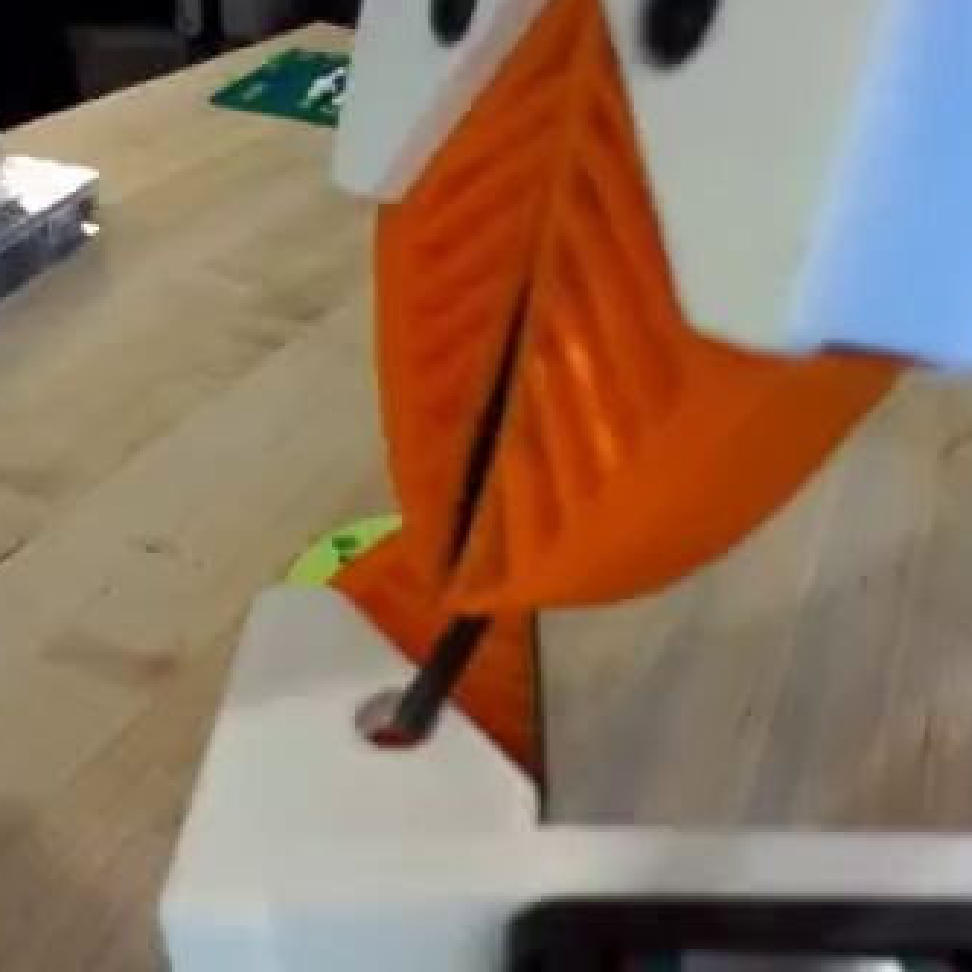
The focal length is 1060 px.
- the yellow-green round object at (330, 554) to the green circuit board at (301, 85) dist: 24.5in
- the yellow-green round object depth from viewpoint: 15.3in
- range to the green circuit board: 35.1in
